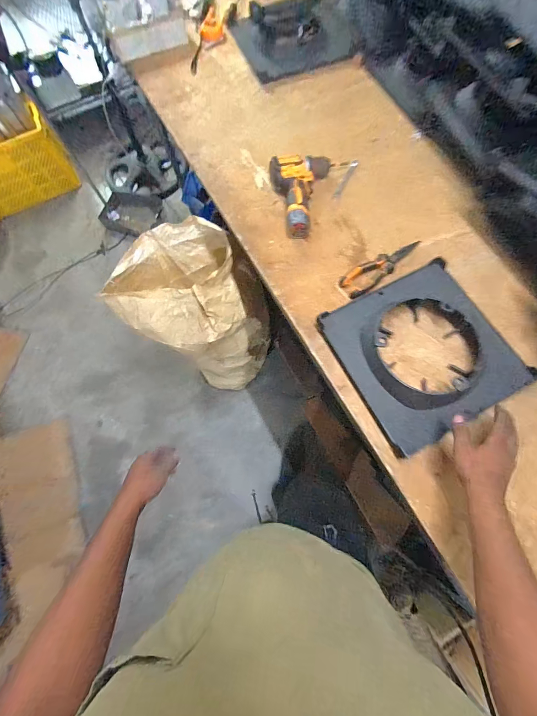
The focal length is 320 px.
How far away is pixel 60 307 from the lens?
1672 mm

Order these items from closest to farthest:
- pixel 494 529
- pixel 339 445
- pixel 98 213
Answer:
1. pixel 494 529
2. pixel 339 445
3. pixel 98 213

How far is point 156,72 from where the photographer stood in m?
0.919

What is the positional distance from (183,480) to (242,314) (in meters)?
0.781

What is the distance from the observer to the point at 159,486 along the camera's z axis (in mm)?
568

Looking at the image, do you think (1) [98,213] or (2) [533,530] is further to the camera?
(1) [98,213]

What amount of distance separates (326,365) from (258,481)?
869 millimetres

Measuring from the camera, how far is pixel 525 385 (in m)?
0.566

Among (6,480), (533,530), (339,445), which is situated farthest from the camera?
(6,480)

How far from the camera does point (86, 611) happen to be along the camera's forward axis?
42.6 centimetres

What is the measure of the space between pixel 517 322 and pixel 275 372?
2.980ft

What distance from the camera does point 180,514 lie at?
1.277 metres

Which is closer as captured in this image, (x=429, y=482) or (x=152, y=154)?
(x=429, y=482)

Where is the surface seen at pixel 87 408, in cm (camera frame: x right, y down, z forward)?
(-79.9, 22.3, 145.5)

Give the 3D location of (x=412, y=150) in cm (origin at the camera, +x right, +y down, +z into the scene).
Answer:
(36.1, -51.6, 77.1)

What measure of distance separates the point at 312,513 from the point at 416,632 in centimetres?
41.5

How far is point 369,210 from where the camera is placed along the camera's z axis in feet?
2.422

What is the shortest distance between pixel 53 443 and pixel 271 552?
1492mm

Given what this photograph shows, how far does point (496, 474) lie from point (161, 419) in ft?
4.070

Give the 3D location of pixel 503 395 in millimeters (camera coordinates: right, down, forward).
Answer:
(425, 68, 566)

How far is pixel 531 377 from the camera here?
1.855 feet

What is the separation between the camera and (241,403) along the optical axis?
1429mm

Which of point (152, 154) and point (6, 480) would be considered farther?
point (152, 154)
